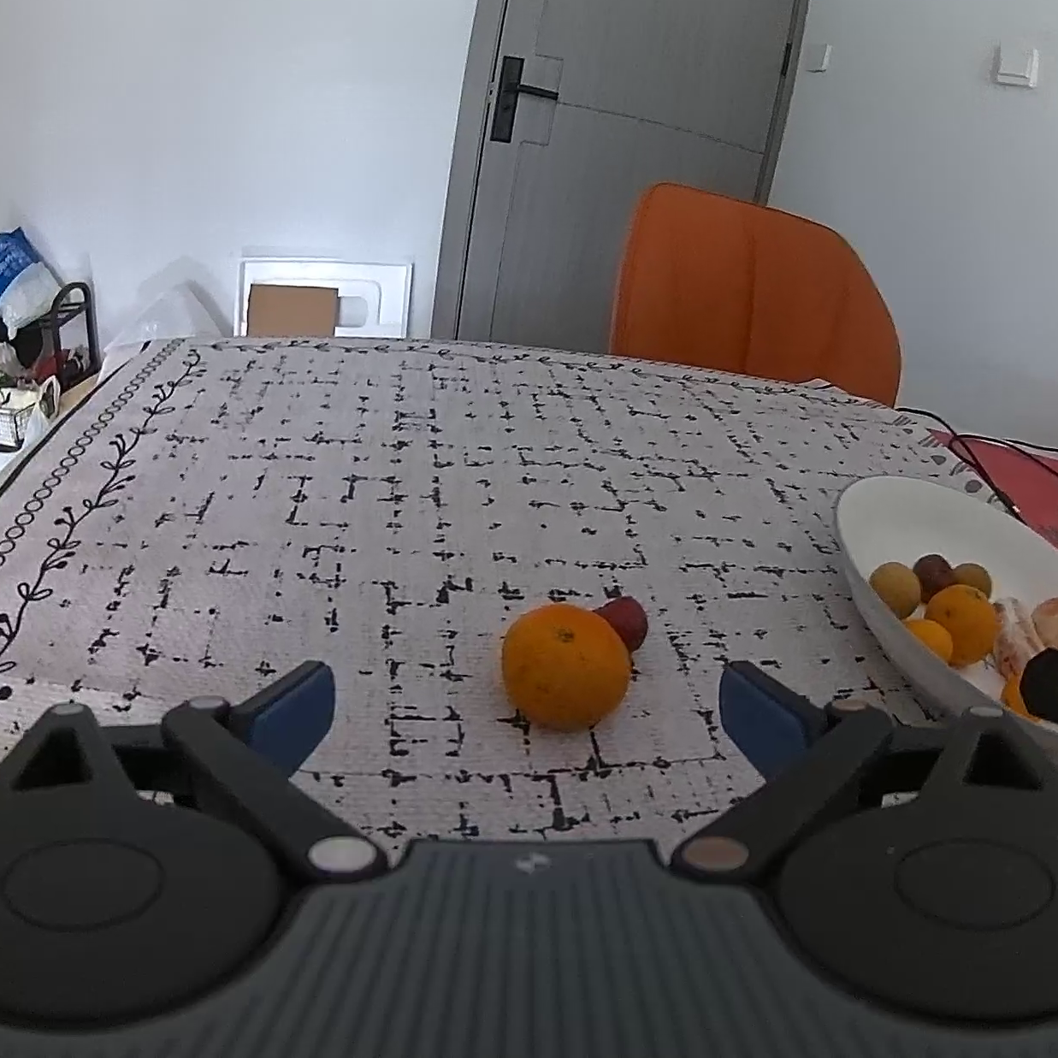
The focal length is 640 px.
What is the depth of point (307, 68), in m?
1.21
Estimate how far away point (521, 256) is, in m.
1.58
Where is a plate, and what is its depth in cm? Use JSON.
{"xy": [862, 529], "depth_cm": 29.2}
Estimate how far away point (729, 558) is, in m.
0.30
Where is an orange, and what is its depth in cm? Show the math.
Position in the image: (567, 667)
Endpoints: (502, 667), (630, 667)
Span in pixels = 630 - 502 = 128 px
Actual span ~ 4.1 cm
Distance = focal length * actual span / span in pixels = 640 * 4.1 / 128 = 20.5 cm
